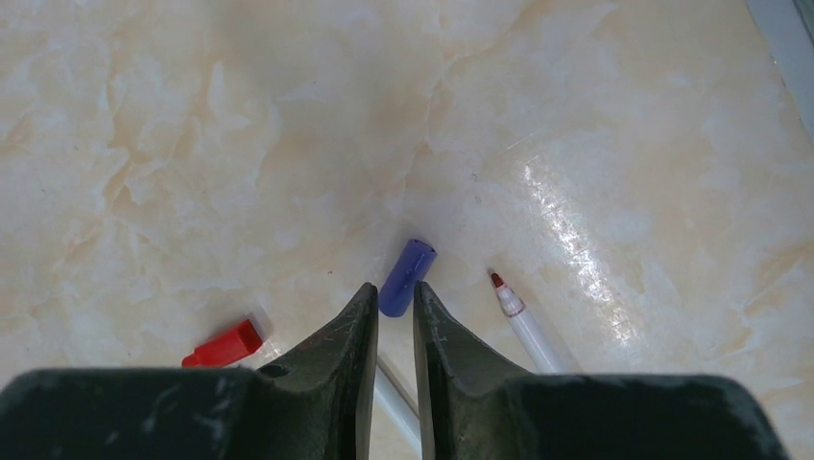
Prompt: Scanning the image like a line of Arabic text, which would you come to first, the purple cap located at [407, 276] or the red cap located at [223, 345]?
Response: The purple cap

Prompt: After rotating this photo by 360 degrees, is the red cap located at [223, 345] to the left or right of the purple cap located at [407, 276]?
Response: Left

